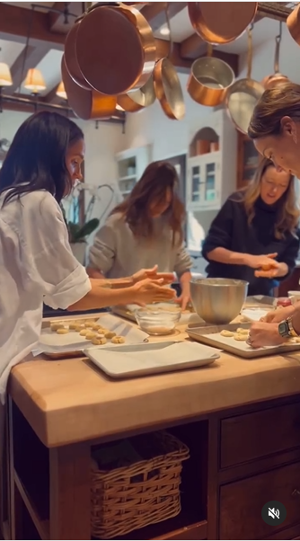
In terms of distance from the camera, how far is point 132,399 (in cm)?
79

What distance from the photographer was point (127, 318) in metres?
1.48

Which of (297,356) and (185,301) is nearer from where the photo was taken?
(297,356)

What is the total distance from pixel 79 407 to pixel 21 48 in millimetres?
4222

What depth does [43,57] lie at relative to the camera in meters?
4.08

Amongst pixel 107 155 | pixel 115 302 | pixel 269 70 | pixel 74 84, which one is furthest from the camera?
pixel 107 155

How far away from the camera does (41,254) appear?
1022 millimetres

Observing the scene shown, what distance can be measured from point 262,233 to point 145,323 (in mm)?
1058

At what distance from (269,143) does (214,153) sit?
3.00 metres

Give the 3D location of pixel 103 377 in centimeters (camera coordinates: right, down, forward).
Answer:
(-9, 21, 87)

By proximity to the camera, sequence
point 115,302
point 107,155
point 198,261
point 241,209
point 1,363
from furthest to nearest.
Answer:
point 107,155 > point 198,261 > point 241,209 > point 115,302 > point 1,363

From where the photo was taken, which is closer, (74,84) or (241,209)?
(74,84)

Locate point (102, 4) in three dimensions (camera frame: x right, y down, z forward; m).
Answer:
(-0.13, -0.73, 1.24)

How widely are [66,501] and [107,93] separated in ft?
3.41

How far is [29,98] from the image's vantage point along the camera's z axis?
5.05 m

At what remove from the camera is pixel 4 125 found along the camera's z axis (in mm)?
6141

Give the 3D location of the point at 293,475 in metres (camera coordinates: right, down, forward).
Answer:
(0.35, 0.49, 1.09)

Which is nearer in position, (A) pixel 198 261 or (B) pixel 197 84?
(B) pixel 197 84

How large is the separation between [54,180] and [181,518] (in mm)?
847

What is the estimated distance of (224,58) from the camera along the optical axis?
394 centimetres

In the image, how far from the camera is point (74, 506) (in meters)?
0.79

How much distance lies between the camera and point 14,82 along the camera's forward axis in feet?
16.0

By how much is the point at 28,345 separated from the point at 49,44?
3003mm
